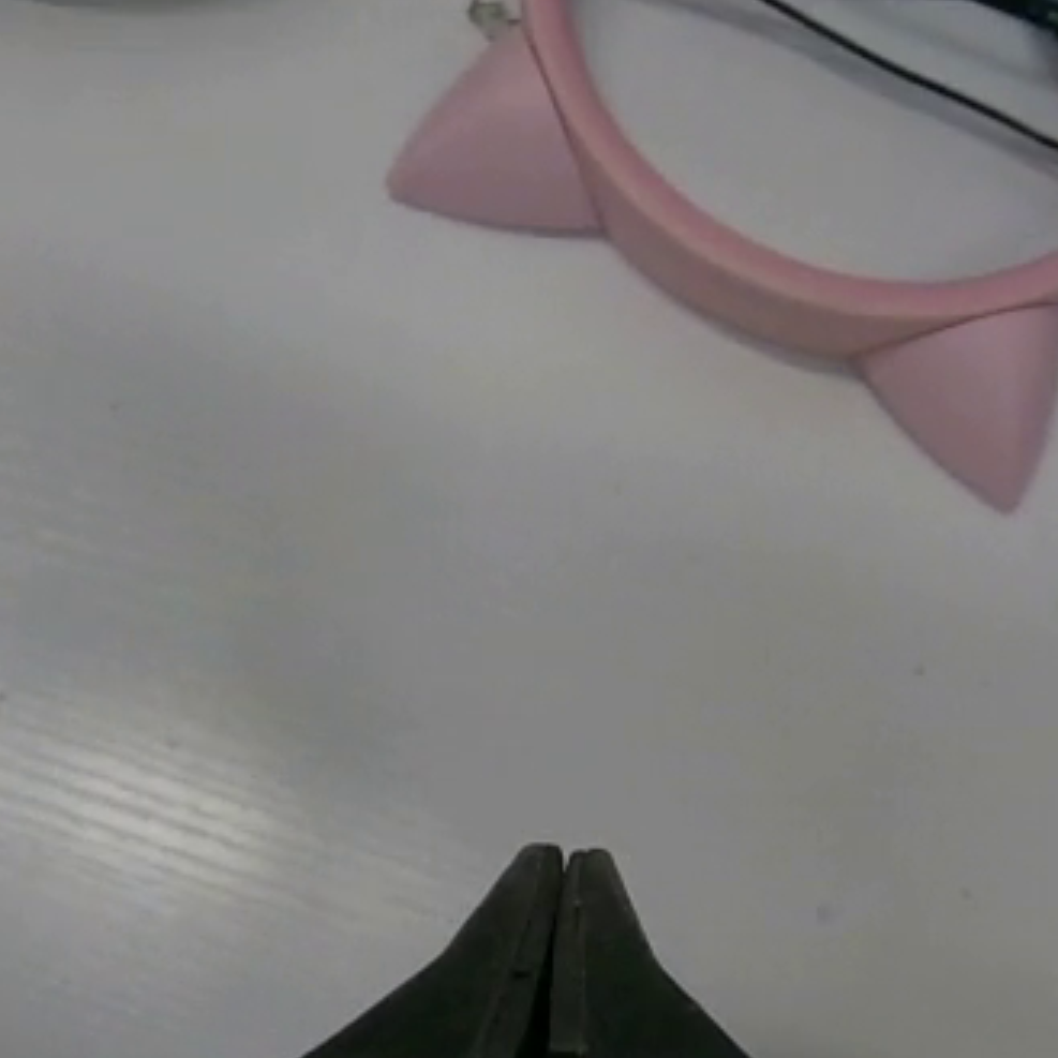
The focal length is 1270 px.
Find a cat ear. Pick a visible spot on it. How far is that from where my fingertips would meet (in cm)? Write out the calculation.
Where the fingertips would meet: pixel (563, 880), depth ≈ 14.9 cm
Cat ear: pixel (490, 162), depth ≈ 29.4 cm
Ahead = object depth − fingertip depth = 29.4 − 14.9 = 14.5 cm
Right of the fingertips ≈ -2.3 cm
Down from the fingertips ≈ -14.9 cm
Distance = √(ahead² + right² + down²) = √(14.5² + (-2.3)² + (-14.9)²) = 20.9 cm
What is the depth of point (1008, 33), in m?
0.333
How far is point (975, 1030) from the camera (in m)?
0.279
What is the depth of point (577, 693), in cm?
28.4
